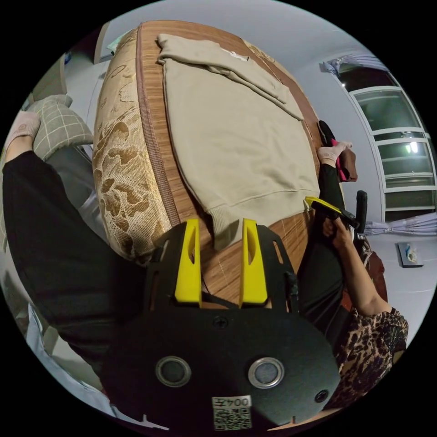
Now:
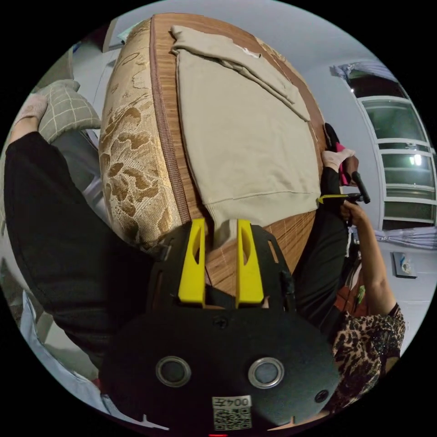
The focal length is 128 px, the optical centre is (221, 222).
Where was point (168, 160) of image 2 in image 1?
[157, 173]
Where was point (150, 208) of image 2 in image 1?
[142, 222]
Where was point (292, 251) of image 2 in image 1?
[294, 253]
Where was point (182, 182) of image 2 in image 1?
[172, 194]
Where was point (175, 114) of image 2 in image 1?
[164, 125]
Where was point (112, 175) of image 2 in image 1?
[105, 190]
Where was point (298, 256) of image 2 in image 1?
[301, 257]
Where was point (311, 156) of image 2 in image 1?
[307, 155]
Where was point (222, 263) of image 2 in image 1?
[220, 272]
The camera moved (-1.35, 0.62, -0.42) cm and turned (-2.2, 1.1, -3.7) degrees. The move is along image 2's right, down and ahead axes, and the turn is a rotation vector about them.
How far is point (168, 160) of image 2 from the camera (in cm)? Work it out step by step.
Same point in image 1: (157, 173)
Lens distortion: too large to triangulate
Depth by eye ≈ 15.7 cm
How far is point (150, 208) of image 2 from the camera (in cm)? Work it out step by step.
Same point in image 1: (142, 222)
Lens distortion: too large to triangulate
Depth by eye ≈ 15.7 cm
